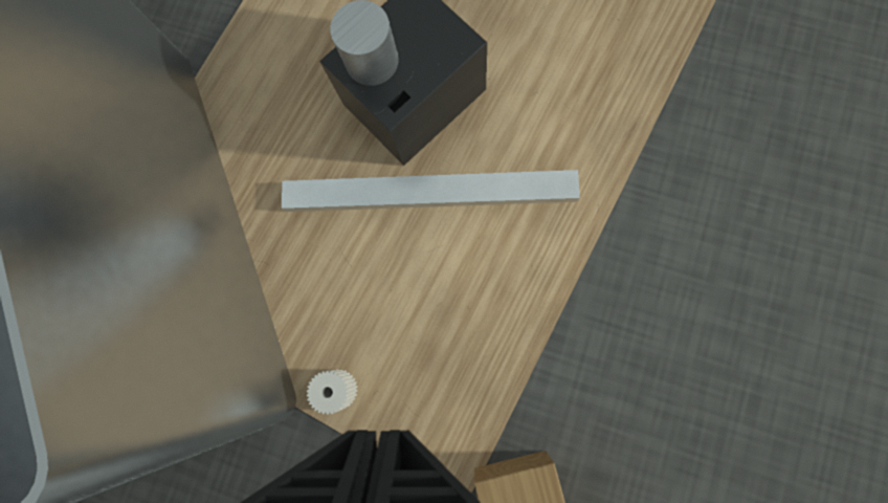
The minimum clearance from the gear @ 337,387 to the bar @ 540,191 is 94 mm.
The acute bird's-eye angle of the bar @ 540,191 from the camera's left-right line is 1°.
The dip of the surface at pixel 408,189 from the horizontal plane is 0°.
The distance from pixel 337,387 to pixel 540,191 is 156 mm.
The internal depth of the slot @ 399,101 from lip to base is 7 mm.
